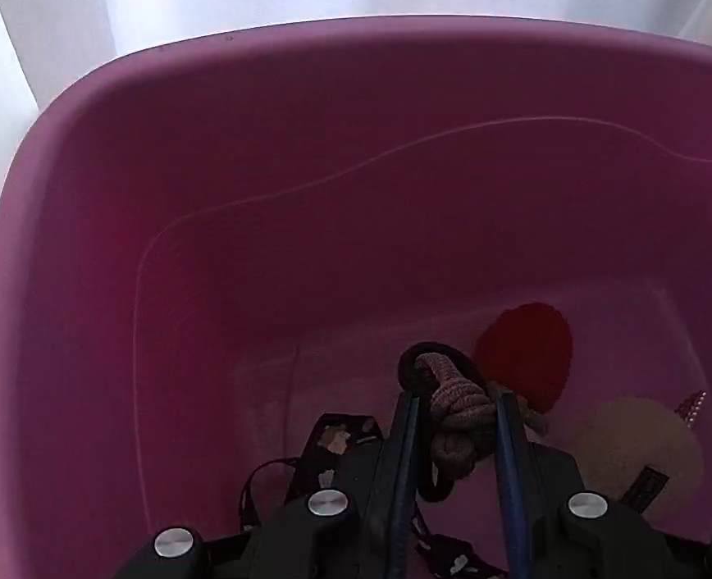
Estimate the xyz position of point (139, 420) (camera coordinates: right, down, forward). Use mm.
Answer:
(-71, 41, 148)

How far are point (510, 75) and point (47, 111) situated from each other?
148 millimetres

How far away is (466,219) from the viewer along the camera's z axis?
22.0 cm

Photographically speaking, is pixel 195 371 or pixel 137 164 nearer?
pixel 137 164

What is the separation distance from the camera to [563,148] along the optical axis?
0.625 ft

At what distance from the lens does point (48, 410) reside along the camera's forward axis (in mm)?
99

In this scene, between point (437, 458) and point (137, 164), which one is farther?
point (137, 164)

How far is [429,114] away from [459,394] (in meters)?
0.098

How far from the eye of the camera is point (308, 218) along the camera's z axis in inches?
7.79

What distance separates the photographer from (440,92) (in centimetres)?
15.7

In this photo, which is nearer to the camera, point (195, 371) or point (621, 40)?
point (621, 40)

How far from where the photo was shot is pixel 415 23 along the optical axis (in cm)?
13.9

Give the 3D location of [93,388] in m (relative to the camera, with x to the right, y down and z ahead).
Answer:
(-0.073, 0.026, 0.123)

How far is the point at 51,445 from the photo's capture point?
3.79 inches

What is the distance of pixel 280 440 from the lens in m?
0.258

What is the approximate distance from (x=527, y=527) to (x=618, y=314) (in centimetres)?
27.0

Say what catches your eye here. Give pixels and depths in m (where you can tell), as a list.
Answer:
- knotted mauve hair tie (457,418)
- pink tub (423,61): 0.146 m
- dark patterned strap (326,447): 0.212 m

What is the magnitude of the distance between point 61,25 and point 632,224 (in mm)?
311
